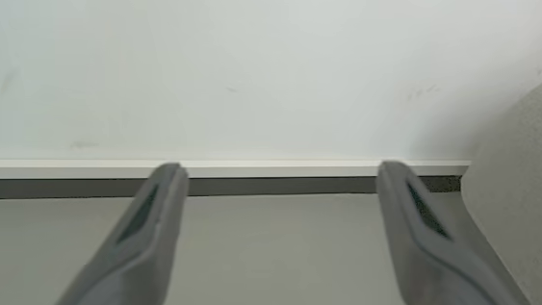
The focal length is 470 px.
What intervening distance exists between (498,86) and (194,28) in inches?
18.92

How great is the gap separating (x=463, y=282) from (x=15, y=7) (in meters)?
0.574

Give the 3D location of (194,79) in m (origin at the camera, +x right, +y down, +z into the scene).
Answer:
(-0.101, -0.097, 0.621)

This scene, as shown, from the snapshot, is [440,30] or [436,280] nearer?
[436,280]

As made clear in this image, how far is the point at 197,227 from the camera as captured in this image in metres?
0.702

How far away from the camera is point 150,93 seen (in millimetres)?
622

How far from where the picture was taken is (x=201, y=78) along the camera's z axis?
2.043ft

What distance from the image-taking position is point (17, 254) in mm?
615

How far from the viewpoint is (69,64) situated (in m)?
0.574

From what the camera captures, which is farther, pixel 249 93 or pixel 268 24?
pixel 249 93

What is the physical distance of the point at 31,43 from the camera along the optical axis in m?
0.547

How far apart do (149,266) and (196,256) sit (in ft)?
1.979

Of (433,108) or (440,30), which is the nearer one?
(440,30)

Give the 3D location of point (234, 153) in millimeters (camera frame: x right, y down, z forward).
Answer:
(-56, 1, 718)

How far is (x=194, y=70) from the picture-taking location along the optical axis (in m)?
0.613

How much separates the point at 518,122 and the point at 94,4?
1.763 ft

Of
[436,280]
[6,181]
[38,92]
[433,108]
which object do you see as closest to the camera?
[436,280]

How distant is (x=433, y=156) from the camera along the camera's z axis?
810mm

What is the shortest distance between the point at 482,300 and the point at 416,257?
0.044ft

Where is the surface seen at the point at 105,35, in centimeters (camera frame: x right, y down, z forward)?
(-19.9, -14.1, 55.8)

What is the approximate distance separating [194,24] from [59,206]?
1.122 feet

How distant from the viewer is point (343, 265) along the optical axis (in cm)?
70.0

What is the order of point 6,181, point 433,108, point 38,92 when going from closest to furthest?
point 38,92 → point 6,181 → point 433,108
